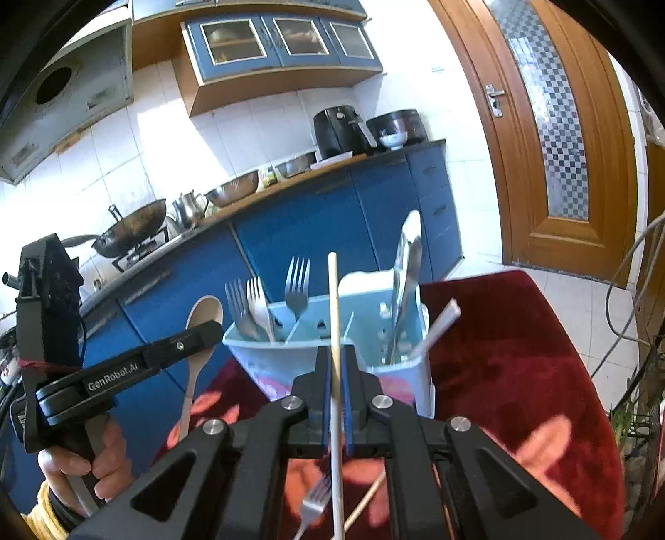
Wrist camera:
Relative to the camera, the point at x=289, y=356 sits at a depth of 20.7 centimetres.
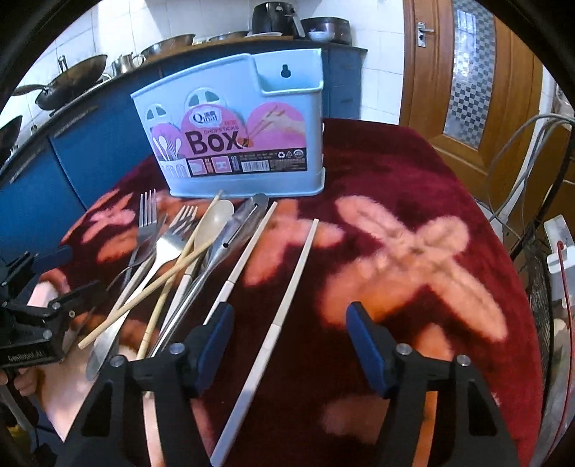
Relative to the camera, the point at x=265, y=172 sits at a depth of 20.1 centimetres.
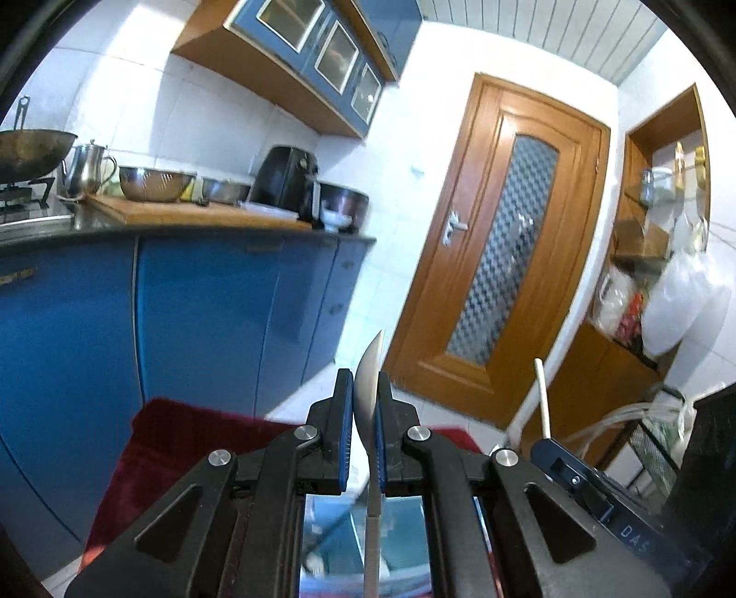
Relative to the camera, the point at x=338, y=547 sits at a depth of 16.1 centimetres.
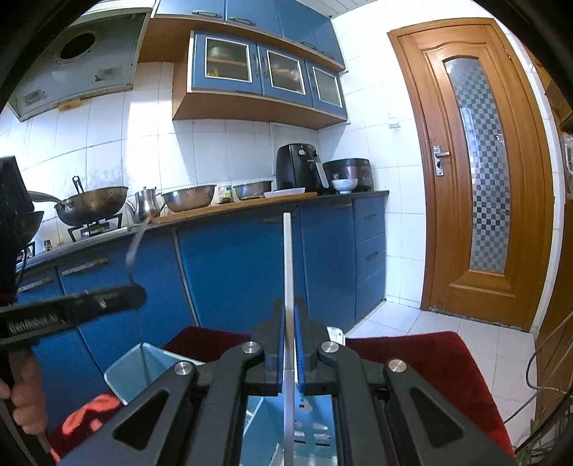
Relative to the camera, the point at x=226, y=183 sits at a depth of 116.4 centimetres.
